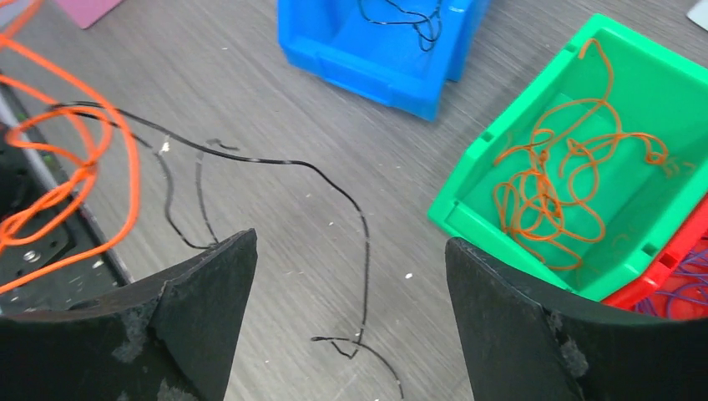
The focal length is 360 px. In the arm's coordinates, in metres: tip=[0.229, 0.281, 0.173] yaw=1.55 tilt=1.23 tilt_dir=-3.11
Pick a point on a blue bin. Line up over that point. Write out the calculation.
Blue bin: at (335, 54)
Going straight down, the gripper lands at: (382, 287)
Offset right in the picture ≈ -0.030 m
Offset up in the picture ≈ 0.185 m
Picture right, in the arm's axes = (cos(yaw), sin(yaw)) = (cos(1.55), sin(1.55)) = (0.021, 1.000)
Picture up, in the arm's axes = (-sin(yaw), cos(yaw)) = (-1.000, 0.021)
Move = offset right · picture right + offset up · picture up = -0.030 · (0.021, 1.000) + 0.185 · (-1.000, 0.021) = (-0.186, -0.026) m
Target = tip + move = (0.229, 0.281) + (-0.186, -0.026) = (0.043, 0.255) m
Distance to move = √((-0.186)² + (-0.026)²) = 0.188 m
Lined up to begin with (within 0.02 m)? 0.188 ≥ 0.02, so no
